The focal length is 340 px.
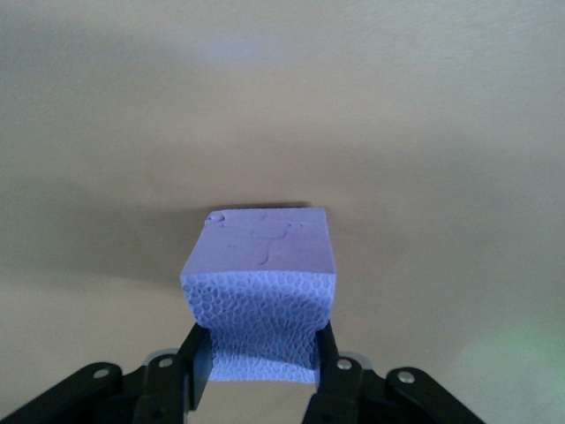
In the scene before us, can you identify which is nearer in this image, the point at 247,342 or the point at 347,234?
the point at 247,342

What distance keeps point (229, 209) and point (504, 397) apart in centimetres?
27.9

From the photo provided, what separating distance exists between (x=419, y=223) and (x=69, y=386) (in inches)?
6.90

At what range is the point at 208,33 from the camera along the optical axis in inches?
5.61

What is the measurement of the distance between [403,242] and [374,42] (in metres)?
0.109

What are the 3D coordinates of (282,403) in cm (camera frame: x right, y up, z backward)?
(-0.2, -14.6, -26.4)

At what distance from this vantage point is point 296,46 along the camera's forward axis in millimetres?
147

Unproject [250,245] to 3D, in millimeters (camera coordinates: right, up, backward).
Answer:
(-15, -13, -149)

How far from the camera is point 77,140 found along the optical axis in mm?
161

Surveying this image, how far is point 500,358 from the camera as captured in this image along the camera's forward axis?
25.6cm

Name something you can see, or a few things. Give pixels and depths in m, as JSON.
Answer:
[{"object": "purple block", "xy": [260, 291], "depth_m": 0.136}]

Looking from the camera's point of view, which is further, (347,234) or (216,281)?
(347,234)

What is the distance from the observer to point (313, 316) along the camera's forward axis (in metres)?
0.140

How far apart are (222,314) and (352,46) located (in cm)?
12.7

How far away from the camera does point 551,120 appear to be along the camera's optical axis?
6.66 inches

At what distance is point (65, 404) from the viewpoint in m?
0.093

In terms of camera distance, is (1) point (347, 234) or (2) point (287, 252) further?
(1) point (347, 234)

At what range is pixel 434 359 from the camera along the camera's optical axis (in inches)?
9.94
